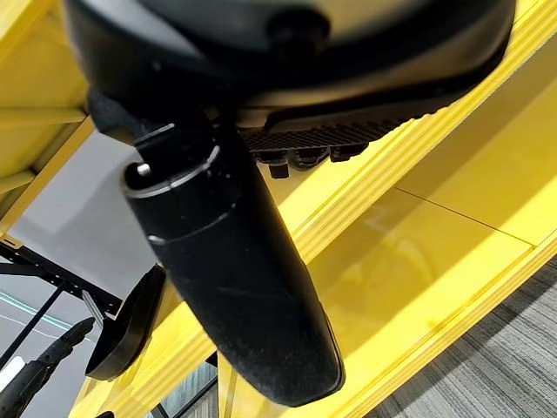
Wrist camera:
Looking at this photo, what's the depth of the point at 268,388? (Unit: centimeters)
~8.9 centimeters
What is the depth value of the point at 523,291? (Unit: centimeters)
~58.4 centimeters
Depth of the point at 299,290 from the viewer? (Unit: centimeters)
~8.3 centimeters
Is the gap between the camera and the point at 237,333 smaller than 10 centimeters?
yes
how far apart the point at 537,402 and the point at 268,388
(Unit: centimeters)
~66.3 centimeters
